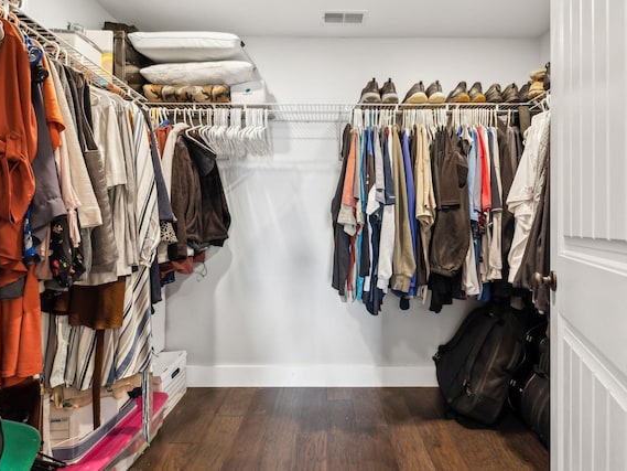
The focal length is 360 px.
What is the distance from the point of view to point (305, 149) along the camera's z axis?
236cm

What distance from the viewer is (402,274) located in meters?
1.81

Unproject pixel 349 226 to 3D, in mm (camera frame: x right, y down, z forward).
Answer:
(193, -46, 1895)

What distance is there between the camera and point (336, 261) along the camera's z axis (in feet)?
6.49

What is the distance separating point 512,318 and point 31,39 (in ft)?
8.00

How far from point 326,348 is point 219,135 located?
4.84ft

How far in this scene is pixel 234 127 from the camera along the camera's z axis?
203cm

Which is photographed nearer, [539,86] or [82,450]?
[82,450]

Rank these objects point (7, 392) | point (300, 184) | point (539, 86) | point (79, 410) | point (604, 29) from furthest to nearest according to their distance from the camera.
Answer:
1. point (300, 184)
2. point (539, 86)
3. point (79, 410)
4. point (7, 392)
5. point (604, 29)

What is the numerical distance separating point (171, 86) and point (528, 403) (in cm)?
256

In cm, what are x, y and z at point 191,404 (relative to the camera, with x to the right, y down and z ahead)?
(-72, 99, 217)

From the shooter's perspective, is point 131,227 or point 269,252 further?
point 269,252

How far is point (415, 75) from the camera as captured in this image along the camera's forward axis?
92.2 inches

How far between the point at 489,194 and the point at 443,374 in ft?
3.62

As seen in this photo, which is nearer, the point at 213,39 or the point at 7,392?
the point at 7,392

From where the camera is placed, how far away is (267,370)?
2.38m

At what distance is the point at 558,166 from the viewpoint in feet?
3.13

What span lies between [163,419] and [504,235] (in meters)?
2.06

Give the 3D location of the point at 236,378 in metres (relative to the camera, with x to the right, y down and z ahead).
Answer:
(-0.50, 0.94, 2.39)

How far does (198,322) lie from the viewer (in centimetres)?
243

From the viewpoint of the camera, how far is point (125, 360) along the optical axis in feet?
4.67

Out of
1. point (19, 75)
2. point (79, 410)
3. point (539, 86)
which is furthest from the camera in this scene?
point (539, 86)

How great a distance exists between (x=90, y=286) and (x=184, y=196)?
652 millimetres
